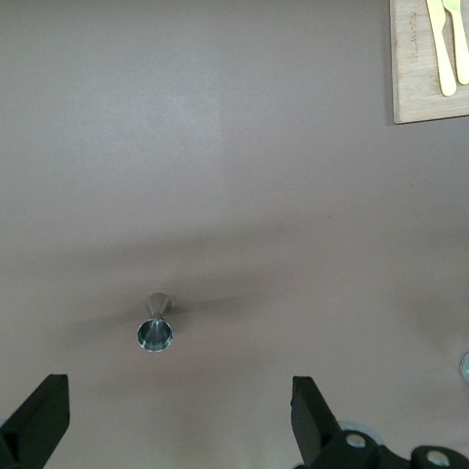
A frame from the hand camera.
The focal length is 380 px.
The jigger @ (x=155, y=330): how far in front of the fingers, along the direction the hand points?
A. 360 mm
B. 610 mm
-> A
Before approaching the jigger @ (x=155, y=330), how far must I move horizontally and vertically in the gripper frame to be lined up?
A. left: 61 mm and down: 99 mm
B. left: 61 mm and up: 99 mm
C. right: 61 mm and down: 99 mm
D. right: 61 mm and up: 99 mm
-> A
